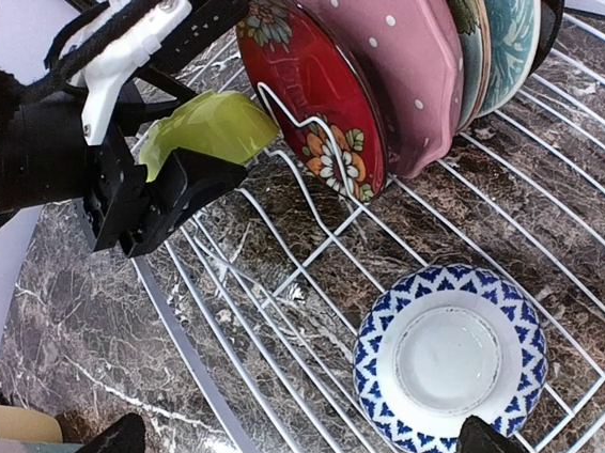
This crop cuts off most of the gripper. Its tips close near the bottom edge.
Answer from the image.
In this wrist-cam shot, is the blue-and-white patterned bowl at pixel <450, 349> on the left or the right side of the fingers?
(A) right
(B) left
Answer: A
Horizontal alignment with the pink plate at pixel <404, 42> requires moving which way, left or right?
(A) right
(B) left
Answer: A
The red floral plate at pixel <291, 56> is the target. How far do I shift sideways and vertically to align?
(A) left 8 millimetres, up 113 millimetres
(B) left 8 millimetres, down 113 millimetres
Answer: A
Looking down the gripper's axis, how far ahead of the tips is the blue-and-white patterned bowl at pixel <450, 349>?
(A) 54 millimetres
(B) 78 millimetres
Answer: A
Gripper vs the pink plate at pixel <404, 42> in the camera picture: move up or move down to point straight at it?
(A) down
(B) up
Answer: B
After going 67 millimetres forward, am I still short of the pink plate at pixel <404, 42>?
(A) Yes
(B) No
Answer: A
